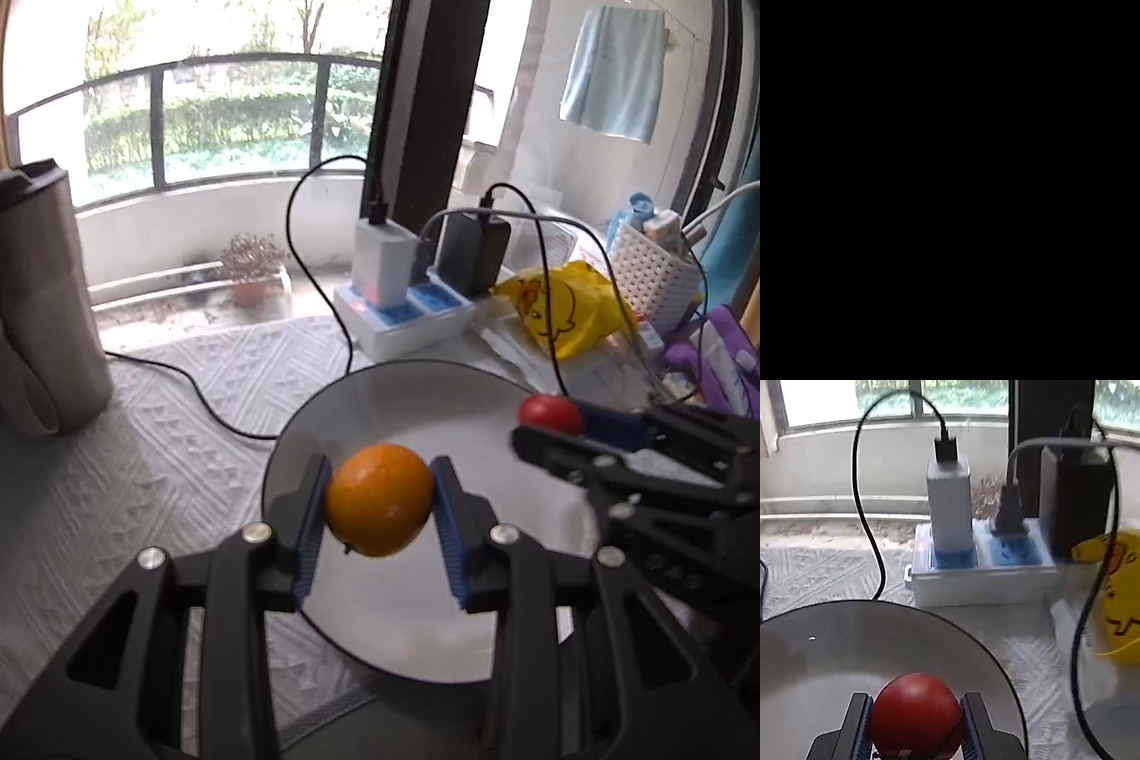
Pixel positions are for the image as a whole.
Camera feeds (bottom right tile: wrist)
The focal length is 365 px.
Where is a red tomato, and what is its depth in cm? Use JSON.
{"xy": [917, 721], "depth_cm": 10.4}
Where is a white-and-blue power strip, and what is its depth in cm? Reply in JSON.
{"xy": [983, 570], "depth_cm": 22.7}
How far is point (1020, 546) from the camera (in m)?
0.242
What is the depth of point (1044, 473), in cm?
21.4
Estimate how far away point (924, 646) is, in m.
0.191
